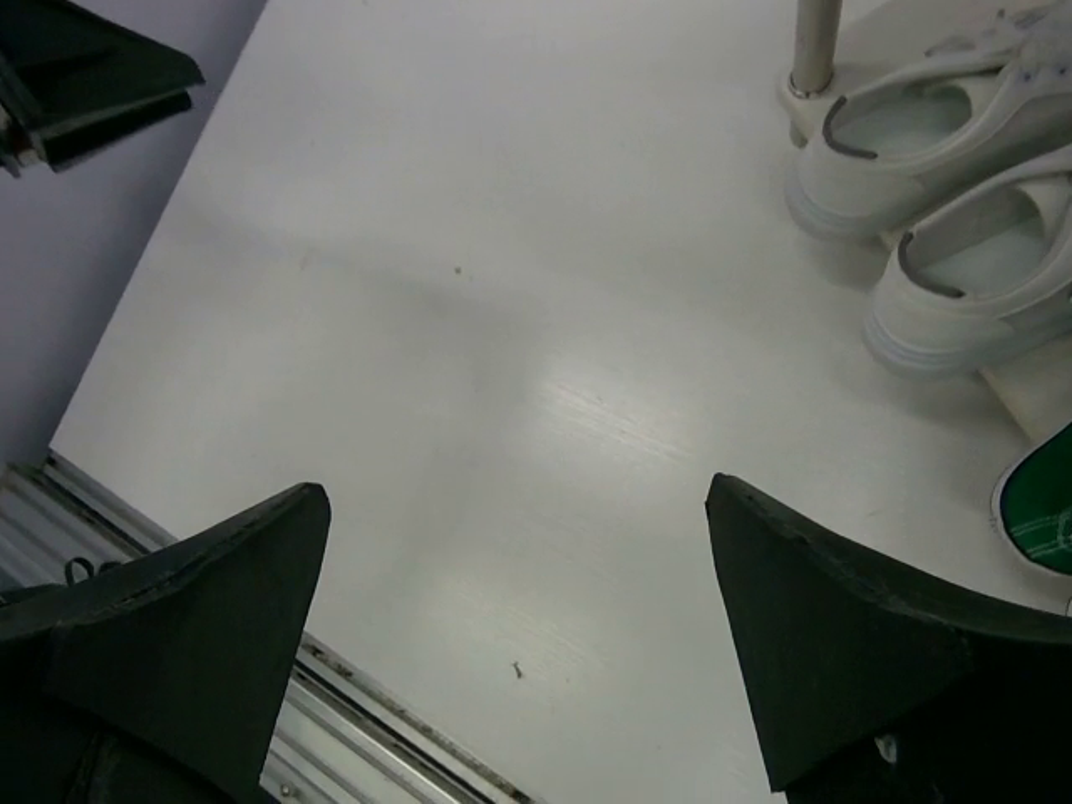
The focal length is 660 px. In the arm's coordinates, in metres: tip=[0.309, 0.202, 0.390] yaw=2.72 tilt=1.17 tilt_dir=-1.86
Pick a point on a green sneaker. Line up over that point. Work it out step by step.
Green sneaker: pixel (1032, 494)
Where the gripper would land: (686, 558)
Gap right in the picture ≈ 0.185 m
Gap up in the picture ≈ 0.022 m
Picture right, in the arm's axes = (cos(yaw), sin(yaw)) = (cos(2.72), sin(2.72)) = (-0.912, 0.409)
Picture up, in the arm's axes = (-sin(yaw), cos(yaw)) = (-0.409, -0.912)
Move = gap right × picture right + gap up × picture up = 0.185 × (-0.912, 0.409) + 0.022 × (-0.409, -0.912) = (-0.178, 0.056) m
Goal = tip + move = (0.309, 0.202) + (-0.178, 0.056) = (0.131, 0.258) m
Length of the move = √((-0.178)² + 0.056²) = 0.187 m
Already lined up (within 0.02 m)? 0.187 ≥ 0.02, so no
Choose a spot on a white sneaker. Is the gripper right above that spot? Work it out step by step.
White sneaker: pixel (974, 292)
Where the gripper would land: (686, 558)
Gap right in the picture ≈ 0.164 m
Gap up in the picture ≈ 0.118 m
Picture right, in the arm's axes = (cos(yaw), sin(yaw)) = (cos(2.72), sin(2.72)) = (-0.912, 0.409)
Picture up, in the arm's axes = (-sin(yaw), cos(yaw)) = (-0.409, -0.912)
Move = gap right × picture right + gap up × picture up = 0.164 × (-0.912, 0.409) + 0.118 × (-0.409, -0.912) = (-0.198, -0.041) m
Goal = tip + move = (0.309, 0.202) + (-0.198, -0.041) = (0.111, 0.161) m
Length of the move = √((-0.198)² + (-0.041)²) = 0.202 m
Lined up (within 0.02 m)? 0.202 ≥ 0.02, so no
